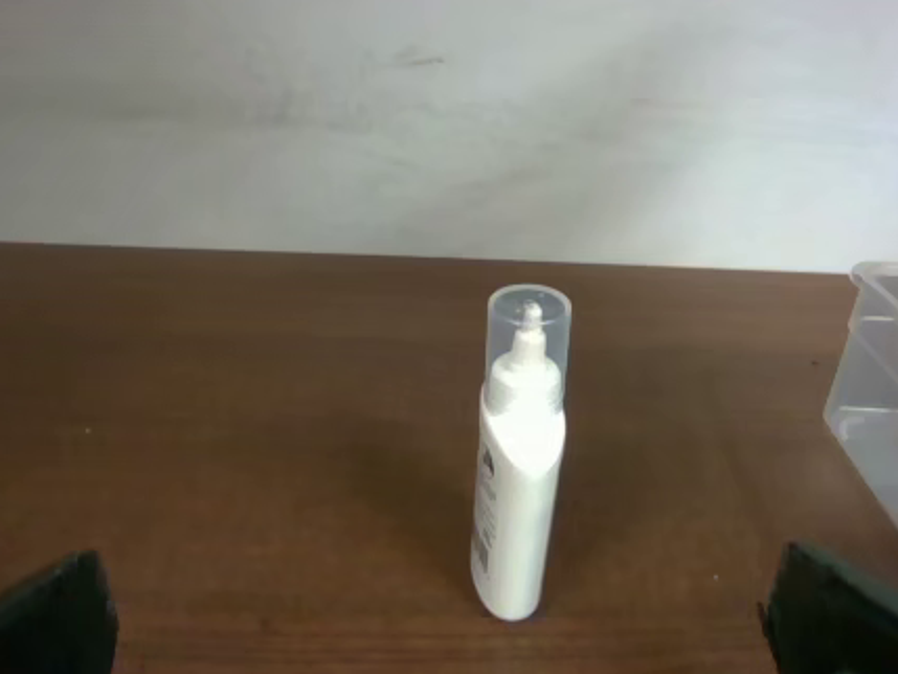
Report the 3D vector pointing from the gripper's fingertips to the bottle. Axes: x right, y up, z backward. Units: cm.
2.7, 0.6, -15.0
